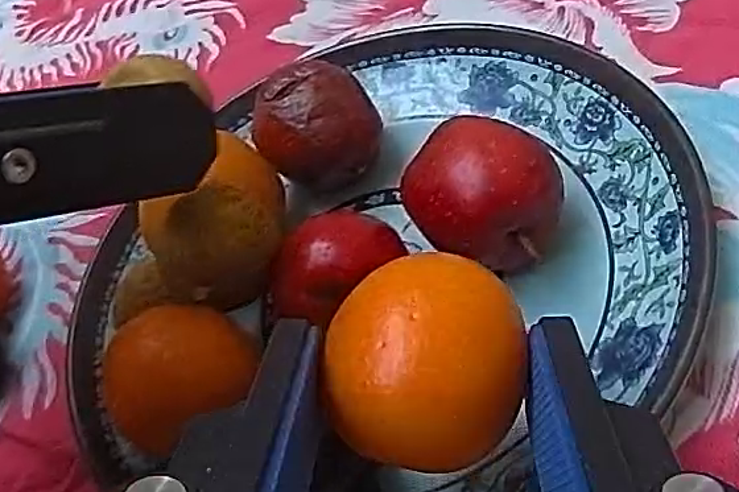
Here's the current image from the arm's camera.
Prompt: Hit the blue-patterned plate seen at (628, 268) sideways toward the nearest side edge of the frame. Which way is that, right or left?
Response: right

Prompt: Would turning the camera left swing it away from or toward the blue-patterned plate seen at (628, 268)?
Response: away from

